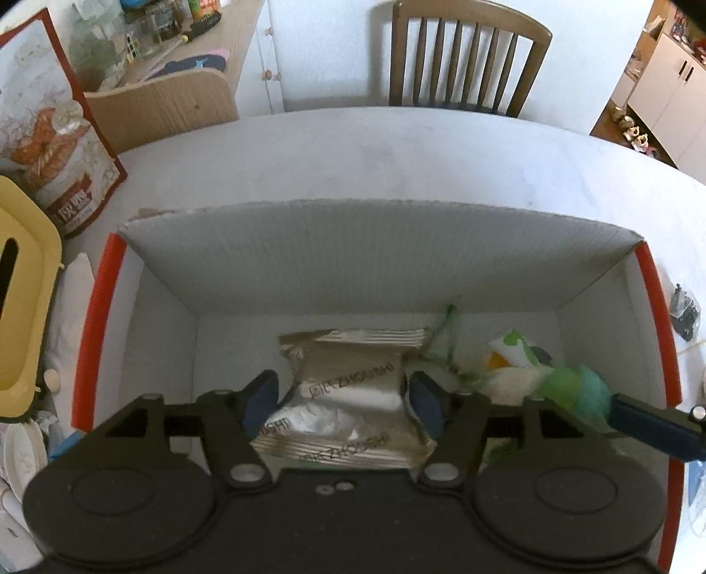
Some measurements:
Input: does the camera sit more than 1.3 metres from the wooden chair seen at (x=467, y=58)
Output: No.
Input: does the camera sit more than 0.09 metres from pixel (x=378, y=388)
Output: Yes.
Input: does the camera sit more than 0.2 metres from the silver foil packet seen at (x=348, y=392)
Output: No.
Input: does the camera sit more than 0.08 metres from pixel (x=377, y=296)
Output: Yes.
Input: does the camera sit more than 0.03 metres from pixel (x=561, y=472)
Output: Yes.
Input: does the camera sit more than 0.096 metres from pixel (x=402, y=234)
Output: Yes.
